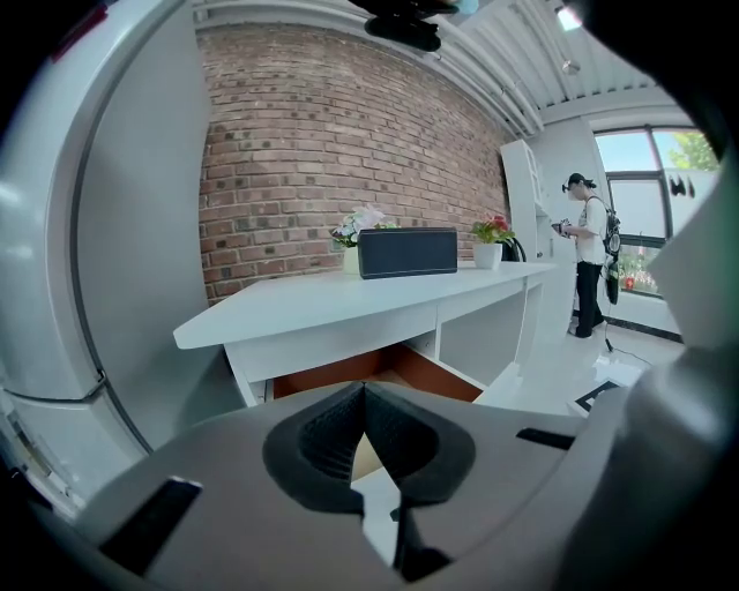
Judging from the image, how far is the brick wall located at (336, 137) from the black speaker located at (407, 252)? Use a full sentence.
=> In the real scene, the brick wall located at (336, 137) and the black speaker located at (407, 252) are separated by 820mm, point to point.
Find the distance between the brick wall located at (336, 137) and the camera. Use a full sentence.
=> Along the camera's viewing axis, the brick wall located at (336, 137) is 696mm out.
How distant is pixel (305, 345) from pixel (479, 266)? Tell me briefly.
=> Taking depth into account, pixel (479, 266) and pixel (305, 345) are 504mm apart.
